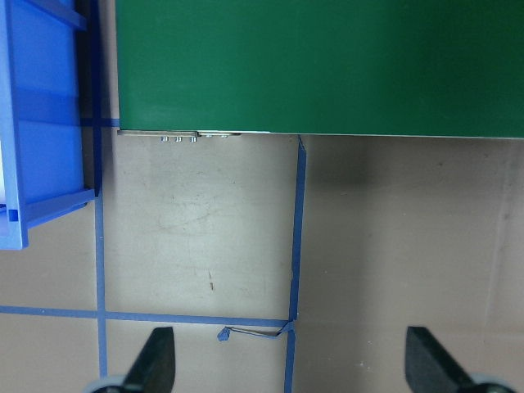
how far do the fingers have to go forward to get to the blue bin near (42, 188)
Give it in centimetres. 20.8 centimetres
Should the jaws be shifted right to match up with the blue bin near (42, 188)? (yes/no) no
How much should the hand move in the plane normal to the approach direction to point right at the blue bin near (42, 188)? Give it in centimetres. left: 22.6 centimetres and up: 4.3 centimetres
